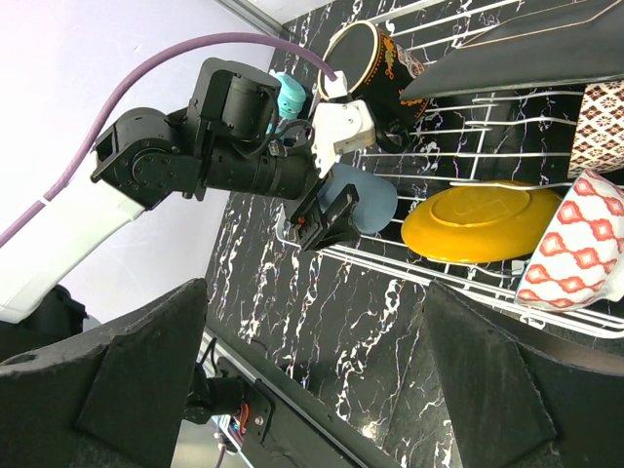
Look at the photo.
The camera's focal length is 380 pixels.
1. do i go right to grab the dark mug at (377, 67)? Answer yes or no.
yes
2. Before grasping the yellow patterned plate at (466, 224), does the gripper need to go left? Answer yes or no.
no
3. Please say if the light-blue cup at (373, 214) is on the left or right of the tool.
right
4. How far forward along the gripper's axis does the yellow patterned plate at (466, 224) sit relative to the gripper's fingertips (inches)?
5.5in from the fingertips.
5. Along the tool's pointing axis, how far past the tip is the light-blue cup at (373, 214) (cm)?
Approx. 25.5cm.
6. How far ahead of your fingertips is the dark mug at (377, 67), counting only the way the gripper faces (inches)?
Close to 13.5in.
